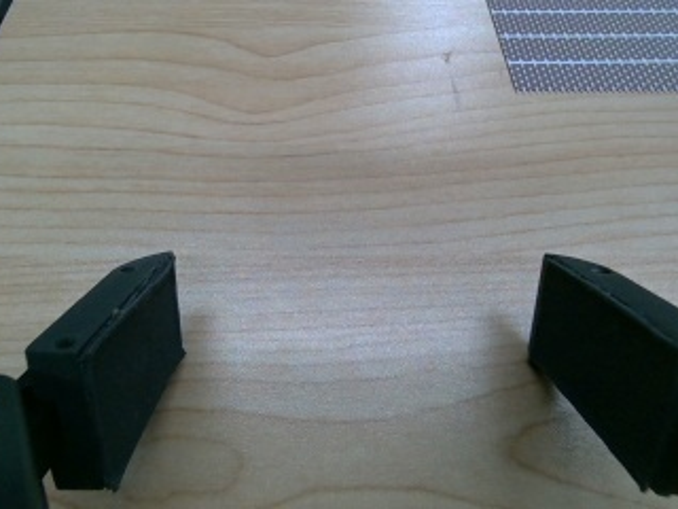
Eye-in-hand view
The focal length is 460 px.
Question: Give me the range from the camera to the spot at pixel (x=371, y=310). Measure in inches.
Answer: In this image, the depth of the spot at pixel (x=371, y=310) is roughly 4.2 inches.

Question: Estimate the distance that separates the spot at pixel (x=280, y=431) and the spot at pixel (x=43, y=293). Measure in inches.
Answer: From the spot at pixel (x=280, y=431) to the spot at pixel (x=43, y=293) it is 2.5 inches.

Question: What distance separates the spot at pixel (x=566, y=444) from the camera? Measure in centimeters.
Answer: Along the camera's viewing axis, the spot at pixel (x=566, y=444) is 9.5 centimeters out.

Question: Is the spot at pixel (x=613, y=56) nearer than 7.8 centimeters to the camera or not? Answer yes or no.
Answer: no

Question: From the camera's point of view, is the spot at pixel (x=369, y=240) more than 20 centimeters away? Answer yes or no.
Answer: no

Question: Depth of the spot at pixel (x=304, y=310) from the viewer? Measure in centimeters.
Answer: Relative to the camera, the spot at pixel (x=304, y=310) sits at a depth of 10.6 centimeters.

